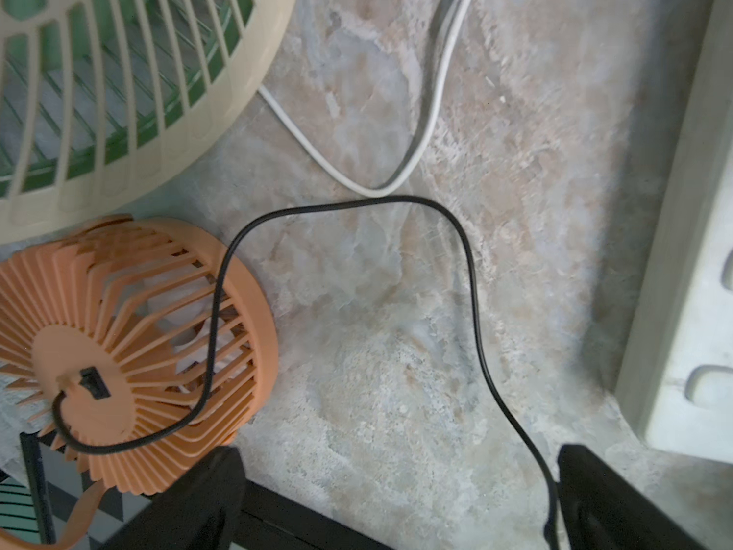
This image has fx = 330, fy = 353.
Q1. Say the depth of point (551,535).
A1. Point (551,535) sits about 17.9 cm away.

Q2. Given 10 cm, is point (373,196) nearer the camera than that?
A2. Nope.

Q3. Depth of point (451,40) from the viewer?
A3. Depth: 12.8 cm.

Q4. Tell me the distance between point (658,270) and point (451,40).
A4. It comes to 11.6 cm.

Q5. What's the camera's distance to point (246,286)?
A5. Looks like 18.4 cm.

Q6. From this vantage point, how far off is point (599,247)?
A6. 13.1 cm from the camera.

